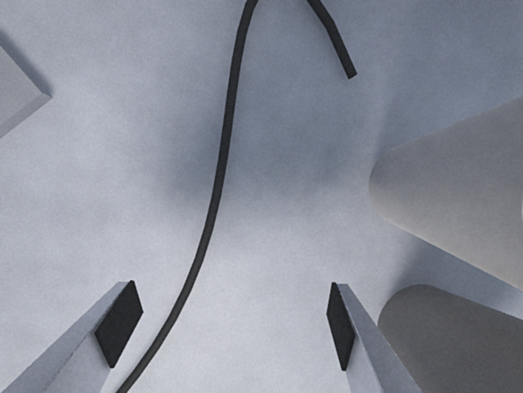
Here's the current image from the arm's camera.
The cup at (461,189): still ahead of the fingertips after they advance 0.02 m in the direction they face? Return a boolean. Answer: false
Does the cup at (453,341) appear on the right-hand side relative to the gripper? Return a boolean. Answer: true
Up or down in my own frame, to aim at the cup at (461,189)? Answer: up
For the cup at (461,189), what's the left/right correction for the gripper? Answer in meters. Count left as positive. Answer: -0.072
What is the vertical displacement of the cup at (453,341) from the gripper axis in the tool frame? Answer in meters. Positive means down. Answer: 0.030
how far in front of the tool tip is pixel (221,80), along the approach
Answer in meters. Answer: 0.084
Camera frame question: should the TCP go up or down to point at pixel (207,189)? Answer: up
